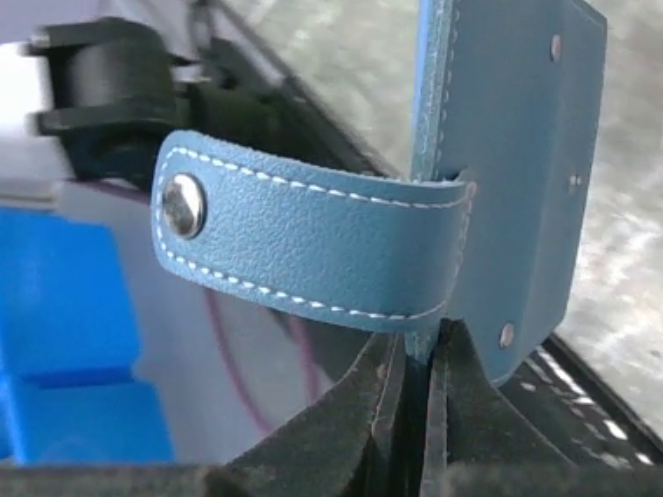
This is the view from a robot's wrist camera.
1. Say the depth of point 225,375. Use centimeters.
56.1
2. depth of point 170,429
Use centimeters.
61.5
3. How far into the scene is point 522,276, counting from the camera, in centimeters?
16.1
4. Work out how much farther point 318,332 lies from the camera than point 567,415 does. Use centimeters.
13.5
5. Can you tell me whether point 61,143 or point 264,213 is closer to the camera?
point 264,213
